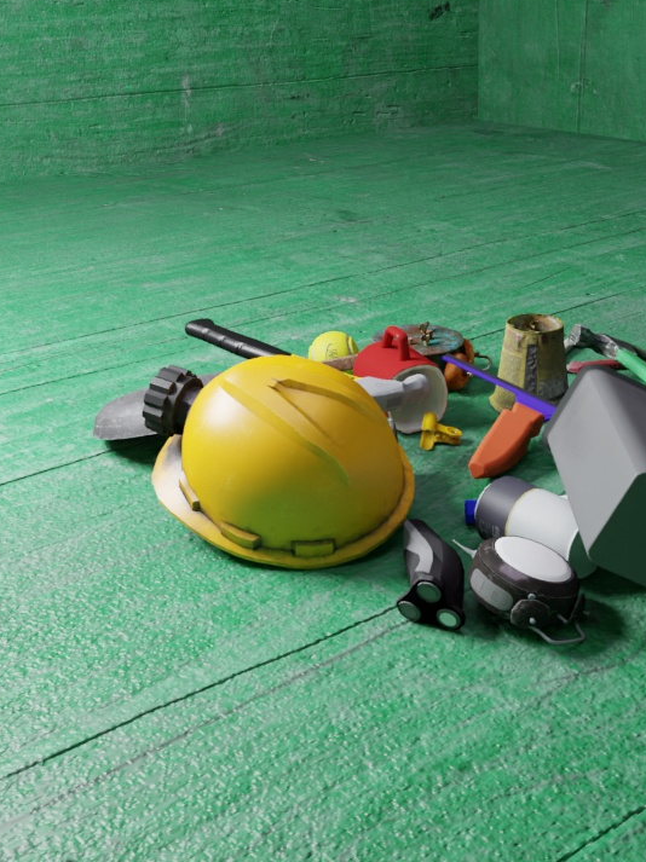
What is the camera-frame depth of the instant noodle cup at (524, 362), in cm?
133.0
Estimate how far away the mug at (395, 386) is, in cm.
129.3
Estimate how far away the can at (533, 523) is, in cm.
99.2
